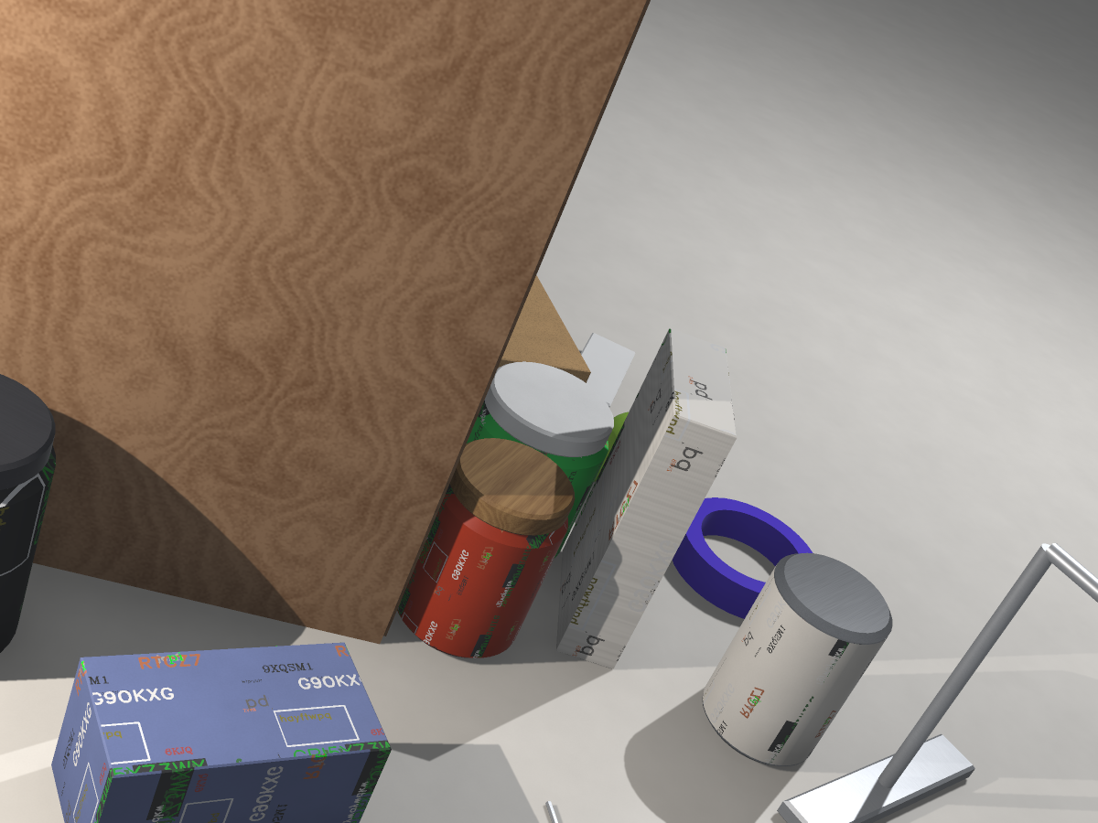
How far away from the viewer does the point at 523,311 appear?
42.14 inches

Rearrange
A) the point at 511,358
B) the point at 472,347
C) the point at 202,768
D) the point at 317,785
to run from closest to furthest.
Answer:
the point at 202,768
the point at 317,785
the point at 472,347
the point at 511,358

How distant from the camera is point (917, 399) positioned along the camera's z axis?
1.357 m

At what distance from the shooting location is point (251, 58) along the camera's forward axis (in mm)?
623

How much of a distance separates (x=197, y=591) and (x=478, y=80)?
1.077ft

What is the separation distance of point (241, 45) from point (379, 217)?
0.325 feet

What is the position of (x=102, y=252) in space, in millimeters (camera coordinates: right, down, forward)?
(-208, -74, 670)

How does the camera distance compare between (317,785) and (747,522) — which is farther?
(747,522)

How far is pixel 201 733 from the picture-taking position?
61.9 centimetres

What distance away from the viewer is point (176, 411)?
72.0 cm

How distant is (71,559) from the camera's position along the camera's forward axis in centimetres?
76.7

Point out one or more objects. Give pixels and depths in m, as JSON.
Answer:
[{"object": "can", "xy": [796, 658], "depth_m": 0.806}]

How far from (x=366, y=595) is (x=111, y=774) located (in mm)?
226

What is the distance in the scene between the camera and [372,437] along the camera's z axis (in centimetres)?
73.6

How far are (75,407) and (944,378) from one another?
0.946m

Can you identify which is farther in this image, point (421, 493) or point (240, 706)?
point (421, 493)

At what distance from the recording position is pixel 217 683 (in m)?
0.646

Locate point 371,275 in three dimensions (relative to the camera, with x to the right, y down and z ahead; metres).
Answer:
(-0.084, -0.065, 0.685)
